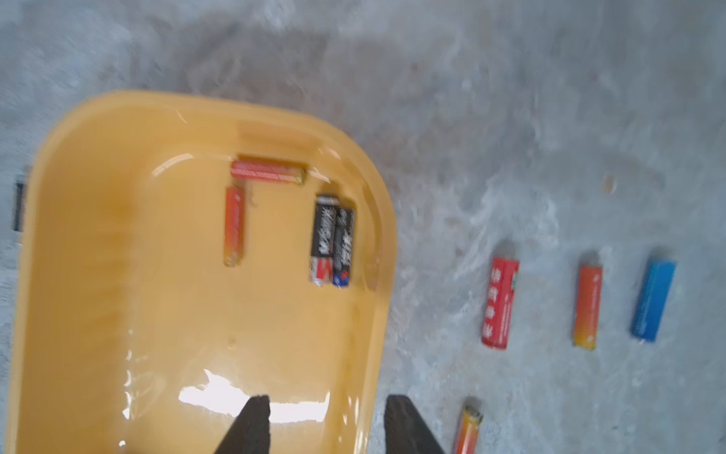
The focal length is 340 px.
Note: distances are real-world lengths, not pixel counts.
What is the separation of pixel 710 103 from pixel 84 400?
0.38m

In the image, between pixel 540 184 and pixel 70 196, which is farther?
pixel 540 184

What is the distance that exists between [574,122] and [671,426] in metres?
0.17

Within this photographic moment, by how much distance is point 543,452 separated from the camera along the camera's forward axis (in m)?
0.22

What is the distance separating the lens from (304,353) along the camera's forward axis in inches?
8.36

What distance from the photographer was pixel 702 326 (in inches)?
8.48

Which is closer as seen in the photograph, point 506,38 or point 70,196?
point 70,196

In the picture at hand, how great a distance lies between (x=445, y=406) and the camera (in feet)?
0.72

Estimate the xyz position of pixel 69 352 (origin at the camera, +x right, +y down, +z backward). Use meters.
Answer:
(-0.159, 0.063, -0.171)

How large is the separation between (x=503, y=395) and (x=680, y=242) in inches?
4.96

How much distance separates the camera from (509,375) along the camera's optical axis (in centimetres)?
21.7

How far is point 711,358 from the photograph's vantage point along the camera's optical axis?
21.7 centimetres

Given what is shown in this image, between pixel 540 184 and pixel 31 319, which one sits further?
pixel 540 184

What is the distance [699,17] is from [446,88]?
133 mm

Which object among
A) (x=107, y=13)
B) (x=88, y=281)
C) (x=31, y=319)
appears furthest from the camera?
(x=107, y=13)

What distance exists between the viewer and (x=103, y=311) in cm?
19.3

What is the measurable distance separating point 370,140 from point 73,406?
219 mm

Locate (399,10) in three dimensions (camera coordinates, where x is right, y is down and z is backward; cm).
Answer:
(2.0, -11.6, -19.8)

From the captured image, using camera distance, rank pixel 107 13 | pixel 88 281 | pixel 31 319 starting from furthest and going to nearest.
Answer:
pixel 107 13 → pixel 88 281 → pixel 31 319

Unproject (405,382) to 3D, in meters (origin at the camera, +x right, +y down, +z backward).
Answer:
(0.024, 0.088, -0.217)

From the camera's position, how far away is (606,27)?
20.0 cm

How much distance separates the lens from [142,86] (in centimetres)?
20.3

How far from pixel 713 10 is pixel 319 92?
212 mm
